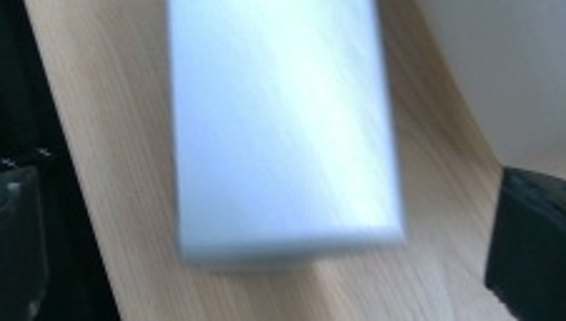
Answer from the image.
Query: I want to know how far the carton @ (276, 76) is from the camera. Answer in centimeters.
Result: 11
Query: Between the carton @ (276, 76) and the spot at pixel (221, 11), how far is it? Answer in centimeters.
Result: 2
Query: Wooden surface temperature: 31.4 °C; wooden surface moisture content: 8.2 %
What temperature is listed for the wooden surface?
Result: The wooden surface's temperature is listed as 31.4 °C.
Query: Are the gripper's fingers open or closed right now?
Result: The gripper's fingers are open, spread wide apart.
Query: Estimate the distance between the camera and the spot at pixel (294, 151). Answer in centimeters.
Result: 10
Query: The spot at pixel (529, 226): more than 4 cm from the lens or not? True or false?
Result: true
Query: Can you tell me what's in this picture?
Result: A blurry close-up shows a shiny, silvery-blue box-shaped object on a light wood-grain surface, with dark gripper fingers at the left and right edges.
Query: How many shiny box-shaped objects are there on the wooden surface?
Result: There is one shiny box-shaped object.
